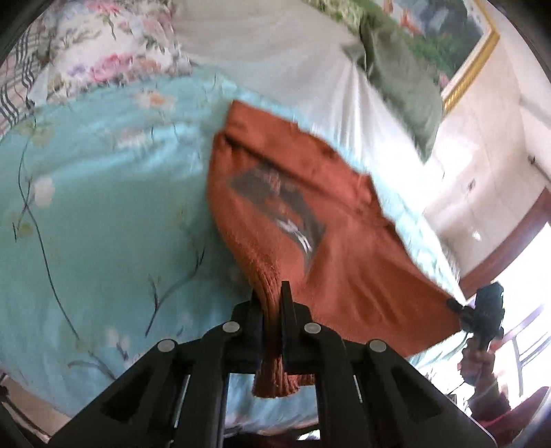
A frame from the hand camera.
[request] For this photo, is the point at x=290, y=189 or the point at x=204, y=276 closer to the camera?
A. the point at x=290, y=189
B. the point at x=204, y=276
[reply] B
[request] For this photo, is the point at x=396, y=180 or the point at x=437, y=225 closer to the camera?
A. the point at x=396, y=180
B. the point at x=437, y=225
[reply] A
[request] For this photo, is the point at x=202, y=98 or the point at x=209, y=185 closer to the camera?
A. the point at x=209, y=185
B. the point at x=202, y=98
[reply] A
[request] what is distance between the point at x=290, y=189 and the point at x=396, y=180
A. 140.7cm
B. 44.5cm
C. 79.1cm
[reply] C
[request] Estimate depth: the point at x=314, y=264.
A. 25.0cm
B. 12.3cm
[reply] A
[request] Distance of the point at x=202, y=98 relative to the point at x=209, y=185?
A. 54.2cm
B. 203.4cm
C. 105.0cm
D. 28.0cm
[reply] D
[request] Estimate the real-world distance between the point at x=204, y=276 and the point at x=437, y=225.
A. 359.1cm
B. 189.0cm
[reply] B
